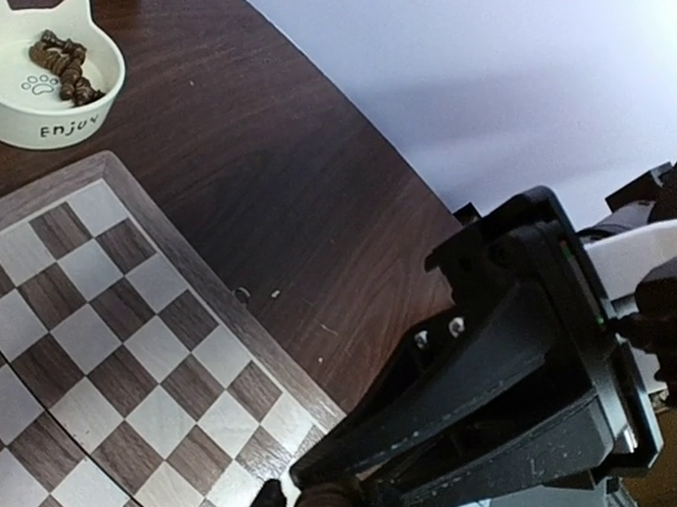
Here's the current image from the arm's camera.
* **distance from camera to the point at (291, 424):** 10.5 inches
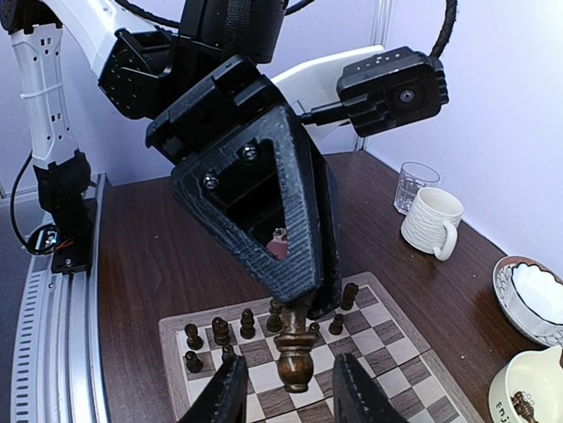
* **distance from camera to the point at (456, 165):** 24.2 inches
